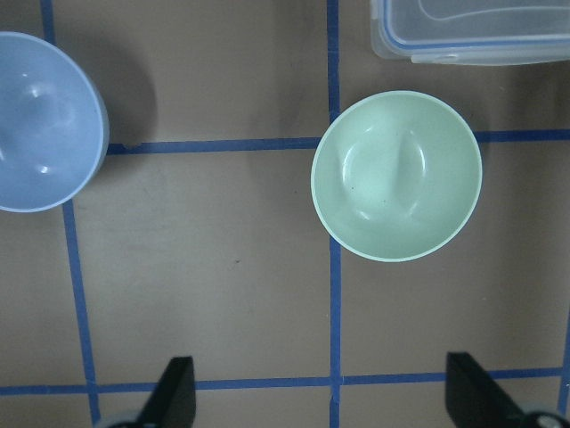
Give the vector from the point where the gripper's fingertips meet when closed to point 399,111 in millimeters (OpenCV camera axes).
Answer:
(79, -141, 175)

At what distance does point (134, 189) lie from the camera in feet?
1.250

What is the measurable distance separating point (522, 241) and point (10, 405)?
1.766ft

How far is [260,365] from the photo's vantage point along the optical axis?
0.417 meters

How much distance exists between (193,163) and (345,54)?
0.165 meters

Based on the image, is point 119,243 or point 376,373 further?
point 376,373

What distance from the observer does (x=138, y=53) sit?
14.10 inches

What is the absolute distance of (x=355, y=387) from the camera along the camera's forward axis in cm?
42.4

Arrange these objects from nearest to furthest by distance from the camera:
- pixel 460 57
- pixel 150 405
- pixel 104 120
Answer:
pixel 150 405 → pixel 460 57 → pixel 104 120

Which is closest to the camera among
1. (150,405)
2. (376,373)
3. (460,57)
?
(150,405)

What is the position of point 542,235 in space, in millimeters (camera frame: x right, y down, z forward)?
(245, 21, 396)

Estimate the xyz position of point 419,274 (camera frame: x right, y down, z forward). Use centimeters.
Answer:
(12.9, 5.8, 40.1)

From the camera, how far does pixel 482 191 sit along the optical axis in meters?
0.386

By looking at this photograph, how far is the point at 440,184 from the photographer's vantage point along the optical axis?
0.355 meters

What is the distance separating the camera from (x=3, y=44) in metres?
0.311

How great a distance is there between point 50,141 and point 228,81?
169 mm

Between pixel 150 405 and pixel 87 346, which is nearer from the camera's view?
pixel 150 405

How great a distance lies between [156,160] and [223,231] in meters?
0.089

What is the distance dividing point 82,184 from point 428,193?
0.288 m

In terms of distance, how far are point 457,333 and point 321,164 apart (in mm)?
227

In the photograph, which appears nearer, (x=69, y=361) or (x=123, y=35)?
(x=123, y=35)

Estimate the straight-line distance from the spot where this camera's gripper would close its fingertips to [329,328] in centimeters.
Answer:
25.8

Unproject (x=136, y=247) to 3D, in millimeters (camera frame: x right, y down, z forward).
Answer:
(-142, 32, 391)

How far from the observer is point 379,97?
312 mm

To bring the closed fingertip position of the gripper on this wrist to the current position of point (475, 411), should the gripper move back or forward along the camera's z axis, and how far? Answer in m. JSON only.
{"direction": "back", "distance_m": 0.038}

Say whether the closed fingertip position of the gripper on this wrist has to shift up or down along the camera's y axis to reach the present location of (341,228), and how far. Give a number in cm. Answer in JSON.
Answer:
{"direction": "up", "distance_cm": 4.5}

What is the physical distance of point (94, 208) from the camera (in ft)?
1.261
